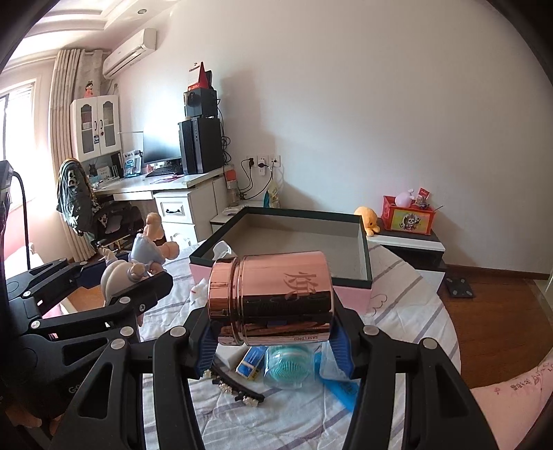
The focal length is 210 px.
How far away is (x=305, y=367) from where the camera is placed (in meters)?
0.165

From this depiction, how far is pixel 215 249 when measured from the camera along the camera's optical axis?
0.360 m

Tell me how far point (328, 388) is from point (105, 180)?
2407 millimetres

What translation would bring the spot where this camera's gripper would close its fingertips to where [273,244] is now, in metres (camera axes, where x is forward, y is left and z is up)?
(0.326, -0.002, 0.021)

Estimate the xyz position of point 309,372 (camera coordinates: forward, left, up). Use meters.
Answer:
(0.166, -0.034, -0.125)

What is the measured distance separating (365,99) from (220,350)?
58.01 inches

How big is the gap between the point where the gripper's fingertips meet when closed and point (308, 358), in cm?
9.3

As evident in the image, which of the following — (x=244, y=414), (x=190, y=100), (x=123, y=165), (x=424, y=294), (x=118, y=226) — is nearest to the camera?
(x=244, y=414)

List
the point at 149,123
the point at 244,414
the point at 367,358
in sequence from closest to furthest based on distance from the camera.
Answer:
1. the point at 367,358
2. the point at 244,414
3. the point at 149,123

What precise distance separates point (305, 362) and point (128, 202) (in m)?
1.809

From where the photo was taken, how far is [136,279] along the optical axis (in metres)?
0.117

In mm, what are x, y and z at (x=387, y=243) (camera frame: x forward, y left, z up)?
(1043, -630, -37)

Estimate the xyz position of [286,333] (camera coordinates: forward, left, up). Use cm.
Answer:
(8.8, -0.6, -4.2)

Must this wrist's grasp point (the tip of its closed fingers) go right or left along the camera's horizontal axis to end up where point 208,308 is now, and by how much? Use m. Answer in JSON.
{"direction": "left", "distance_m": 0.029}

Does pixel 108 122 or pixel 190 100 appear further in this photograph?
pixel 108 122

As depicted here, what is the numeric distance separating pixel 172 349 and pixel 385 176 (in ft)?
4.869

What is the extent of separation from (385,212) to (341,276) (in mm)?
1095

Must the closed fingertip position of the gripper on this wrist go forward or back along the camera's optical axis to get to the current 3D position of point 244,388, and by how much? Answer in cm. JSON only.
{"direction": "forward", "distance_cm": 4.9}

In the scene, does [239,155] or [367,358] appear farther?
[239,155]

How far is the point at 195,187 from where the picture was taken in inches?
47.04

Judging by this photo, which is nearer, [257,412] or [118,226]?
[257,412]

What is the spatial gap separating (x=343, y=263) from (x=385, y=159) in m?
1.155

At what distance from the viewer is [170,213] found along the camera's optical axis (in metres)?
1.218

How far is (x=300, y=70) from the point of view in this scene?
1092 millimetres

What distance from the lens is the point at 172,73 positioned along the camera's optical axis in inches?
52.09

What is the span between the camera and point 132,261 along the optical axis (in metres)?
0.134

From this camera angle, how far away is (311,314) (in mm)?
85
